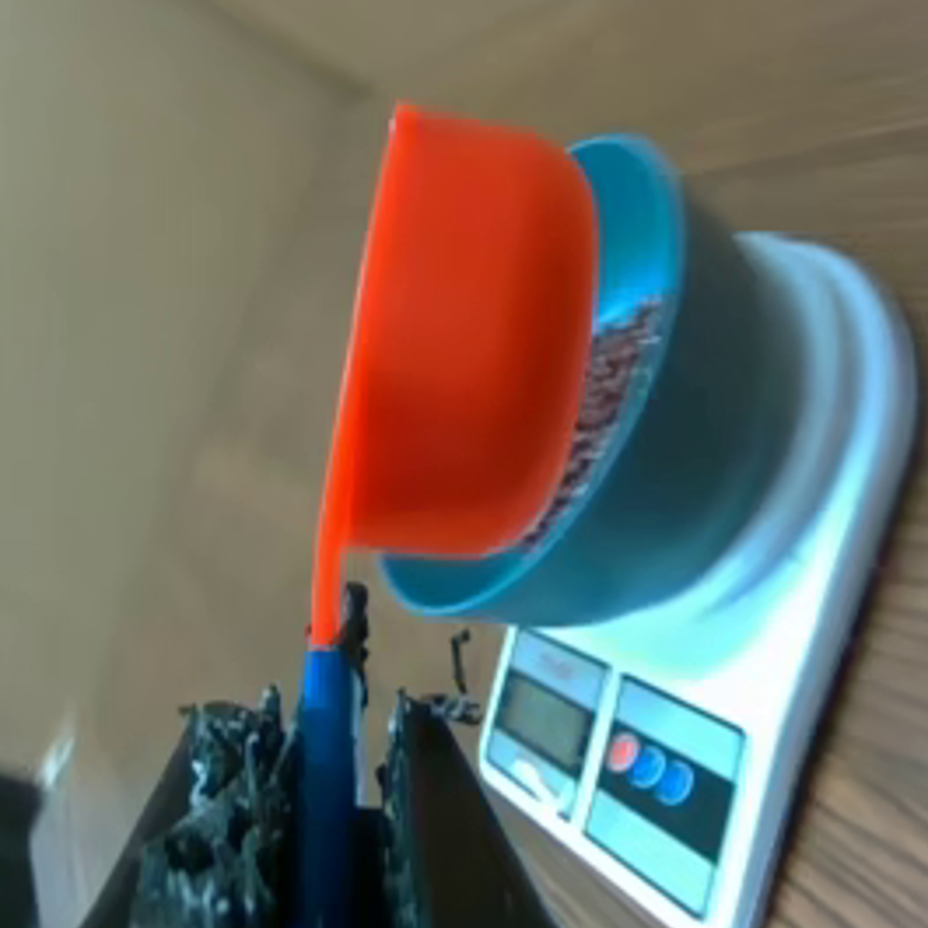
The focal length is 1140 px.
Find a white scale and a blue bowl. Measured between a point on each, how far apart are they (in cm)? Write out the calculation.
White scale: at (642, 744), depth ≈ 36.7 cm
Blue bowl: at (667, 499), depth ≈ 31.2 cm
Offset in the image plane ≈ 8.7 cm
Depth offset = 36.7 − 31.2 = 5.5 cm
Total distance = √(offset in the image plane² + depth offset²) = √(8.7² + 5.5²) = 10.3 cm
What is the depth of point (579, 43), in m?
0.711
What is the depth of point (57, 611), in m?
1.139
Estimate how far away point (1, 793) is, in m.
1.132
